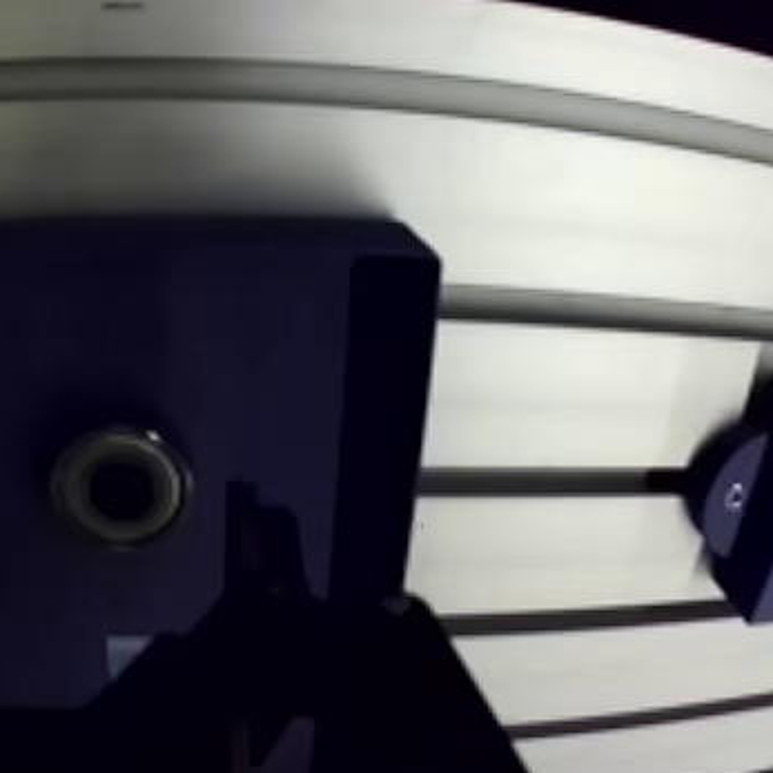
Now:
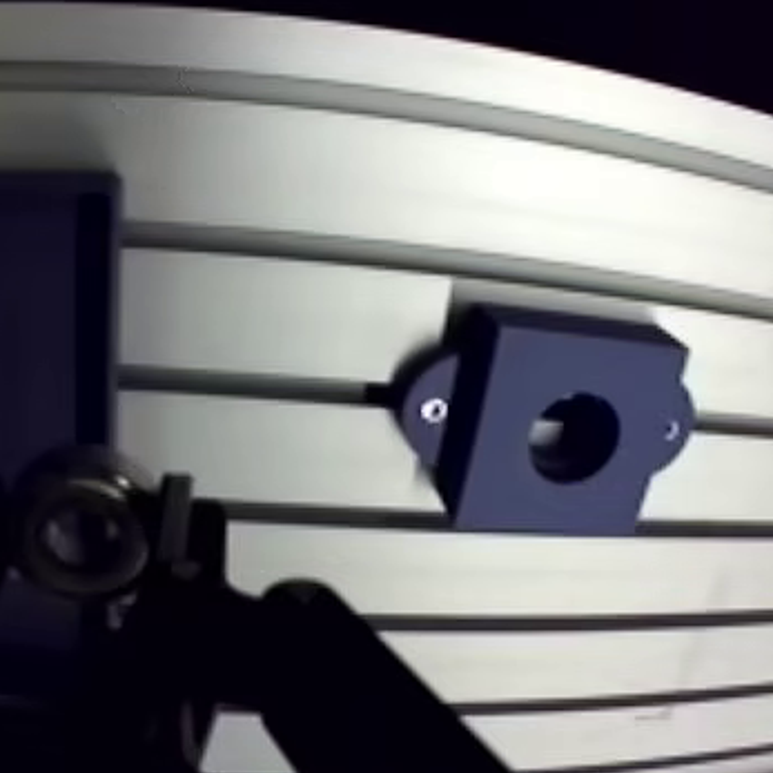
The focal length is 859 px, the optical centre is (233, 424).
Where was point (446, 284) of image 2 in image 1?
[754, 351]
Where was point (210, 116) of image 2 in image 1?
[506, 146]
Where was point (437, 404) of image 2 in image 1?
[738, 489]
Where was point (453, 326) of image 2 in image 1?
[755, 399]
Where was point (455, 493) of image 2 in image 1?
[756, 590]
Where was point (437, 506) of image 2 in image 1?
[714, 597]
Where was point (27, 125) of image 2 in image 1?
[271, 152]
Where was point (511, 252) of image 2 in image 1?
out of view
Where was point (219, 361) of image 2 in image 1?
[505, 456]
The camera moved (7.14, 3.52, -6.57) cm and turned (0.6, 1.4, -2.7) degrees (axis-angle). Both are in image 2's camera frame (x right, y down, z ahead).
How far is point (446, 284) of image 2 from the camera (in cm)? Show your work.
In image 1: (754, 351)
Lens distortion: too large to triangulate
Depth by eye ≈ 27.8 cm
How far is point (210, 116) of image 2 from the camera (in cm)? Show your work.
In image 1: (506, 146)
Lens distortion: too large to triangulate
Depth by eye ≈ 25.3 cm
